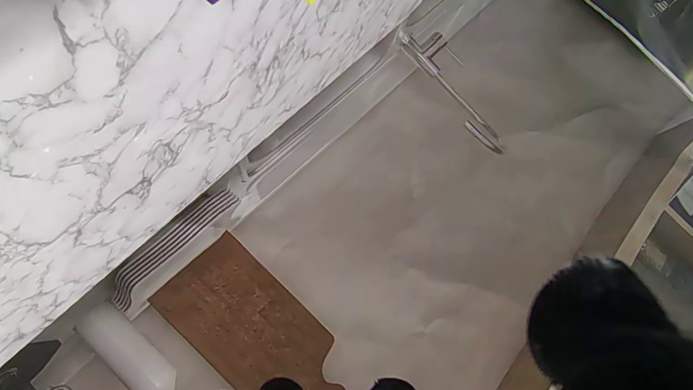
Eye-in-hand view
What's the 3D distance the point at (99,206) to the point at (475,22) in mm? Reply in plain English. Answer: In the real scene, the point at (99,206) and the point at (475,22) are separated by 930 millimeters, point to point.
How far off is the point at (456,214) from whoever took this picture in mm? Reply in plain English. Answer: From where the picture was taken, the point at (456,214) is about 901 millimeters away.
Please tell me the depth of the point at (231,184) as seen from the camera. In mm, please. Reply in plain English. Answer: From the lens, the point at (231,184) is about 760 millimeters away.
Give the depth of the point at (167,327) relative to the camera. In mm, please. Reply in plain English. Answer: Relative to the camera, the point at (167,327) sits at a depth of 646 millimeters.
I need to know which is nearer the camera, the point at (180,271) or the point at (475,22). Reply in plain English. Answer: Comparing the point at (180,271) and the point at (475,22), the smaller distance from the camera belongs to the point at (180,271).
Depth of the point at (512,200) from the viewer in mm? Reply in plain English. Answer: The estimated depth of the point at (512,200) from the camera is 964 millimeters.
